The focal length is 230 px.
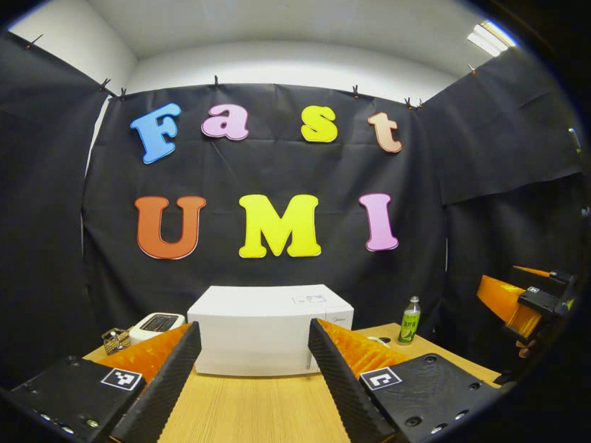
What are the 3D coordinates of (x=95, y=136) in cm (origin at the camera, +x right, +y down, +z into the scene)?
(-89.2, -46.2, 68.7)

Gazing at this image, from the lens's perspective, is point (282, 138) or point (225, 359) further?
point (282, 138)

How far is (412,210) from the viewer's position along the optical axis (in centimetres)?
103.2

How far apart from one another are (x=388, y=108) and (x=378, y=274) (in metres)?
1.049

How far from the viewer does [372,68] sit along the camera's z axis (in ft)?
3.885

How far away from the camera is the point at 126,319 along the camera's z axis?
0.700 m

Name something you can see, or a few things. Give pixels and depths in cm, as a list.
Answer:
- microwave oven [268,328]: 46.3 cm

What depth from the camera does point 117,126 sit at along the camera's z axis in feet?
2.499

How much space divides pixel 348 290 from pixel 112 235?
1027 mm

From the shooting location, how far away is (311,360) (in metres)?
0.478

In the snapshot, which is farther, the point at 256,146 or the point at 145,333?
the point at 256,146

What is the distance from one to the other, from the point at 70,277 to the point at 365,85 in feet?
6.176

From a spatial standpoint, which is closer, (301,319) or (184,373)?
(184,373)

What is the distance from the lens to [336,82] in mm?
1113

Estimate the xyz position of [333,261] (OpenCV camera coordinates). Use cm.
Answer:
(16.2, 18.9, 93.9)

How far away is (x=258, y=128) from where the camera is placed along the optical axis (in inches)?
37.91

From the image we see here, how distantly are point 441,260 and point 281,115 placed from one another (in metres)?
1.137

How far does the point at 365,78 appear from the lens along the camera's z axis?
1.160 m
